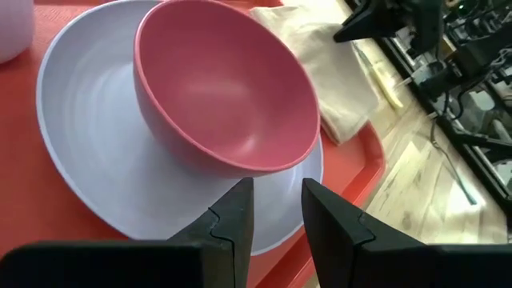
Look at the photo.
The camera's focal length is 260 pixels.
Q1. Viewed in portrait after an anticlockwise quarter-turn, does the red tray seen at (45, 214) lie toward the bottom or top?
A1. Bottom

Q2. Which side should I shove the red tray seen at (45, 214) from, right or left, so it slides out of the frame across the closer side edge?
A2. Right

